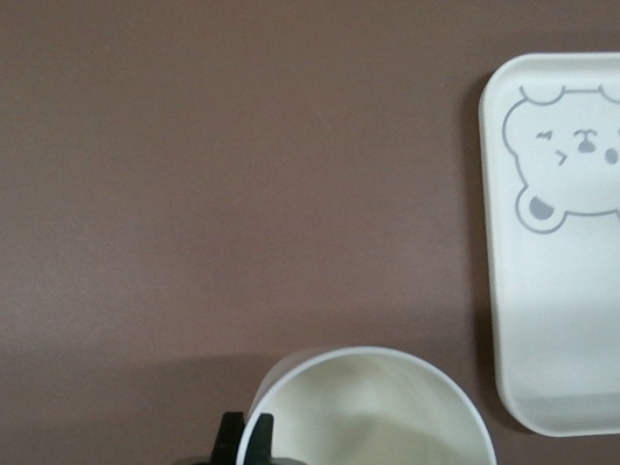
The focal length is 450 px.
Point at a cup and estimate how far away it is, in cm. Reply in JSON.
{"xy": [373, 414], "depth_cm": 19.7}
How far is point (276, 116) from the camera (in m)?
0.27
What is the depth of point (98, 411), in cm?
25.2
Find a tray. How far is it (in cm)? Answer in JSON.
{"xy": [563, 116], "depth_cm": 27.3}
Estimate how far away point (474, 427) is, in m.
0.14
